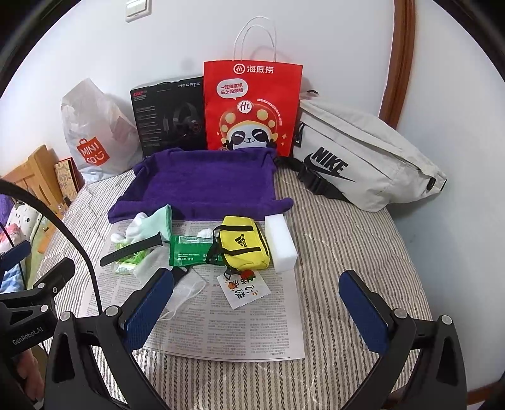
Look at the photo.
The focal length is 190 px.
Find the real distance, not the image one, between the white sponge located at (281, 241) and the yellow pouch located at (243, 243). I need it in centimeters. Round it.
~7cm
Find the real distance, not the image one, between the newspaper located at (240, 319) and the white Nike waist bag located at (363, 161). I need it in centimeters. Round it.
~38cm
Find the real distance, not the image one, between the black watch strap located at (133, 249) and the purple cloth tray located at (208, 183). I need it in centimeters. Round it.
~24cm
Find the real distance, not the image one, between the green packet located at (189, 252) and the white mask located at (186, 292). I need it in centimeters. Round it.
~7cm
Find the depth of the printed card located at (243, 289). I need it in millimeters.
~277mm
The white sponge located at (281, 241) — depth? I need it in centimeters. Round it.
~28cm
